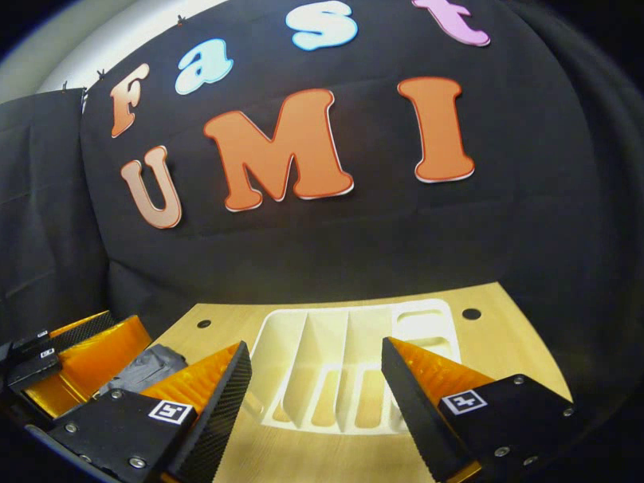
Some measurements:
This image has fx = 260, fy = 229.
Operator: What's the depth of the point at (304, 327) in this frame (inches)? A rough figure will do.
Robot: That's 18 in.
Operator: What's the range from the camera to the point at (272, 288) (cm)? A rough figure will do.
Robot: 81 cm or so.
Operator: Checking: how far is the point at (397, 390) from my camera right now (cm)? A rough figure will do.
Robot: The camera is 11 cm from the point at (397, 390).
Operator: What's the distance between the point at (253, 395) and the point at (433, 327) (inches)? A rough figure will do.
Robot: The distance is about 14 in.
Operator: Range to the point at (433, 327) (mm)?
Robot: Its depth is about 361 mm.
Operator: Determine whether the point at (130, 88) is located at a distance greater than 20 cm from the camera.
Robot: yes
